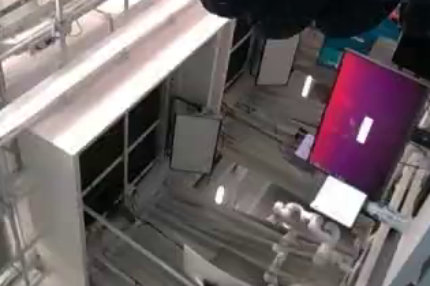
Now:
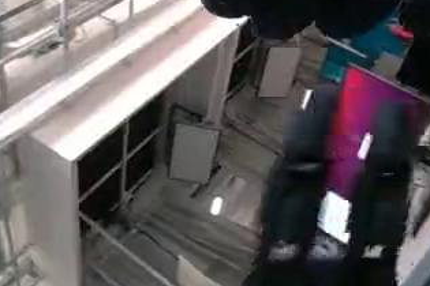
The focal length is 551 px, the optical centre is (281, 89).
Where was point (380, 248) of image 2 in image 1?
moved
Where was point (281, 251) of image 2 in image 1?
moved
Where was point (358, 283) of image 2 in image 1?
moved
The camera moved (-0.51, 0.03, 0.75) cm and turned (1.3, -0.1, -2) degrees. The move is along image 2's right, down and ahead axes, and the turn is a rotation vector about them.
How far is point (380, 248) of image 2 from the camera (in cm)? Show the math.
Same point in image 1: it moved, so can't triangulate
Depth by eye ≈ 20.1 cm
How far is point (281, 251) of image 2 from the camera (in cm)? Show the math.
Same point in image 1: it moved, so can't triangulate
Depth by eye ≈ 19.9 cm
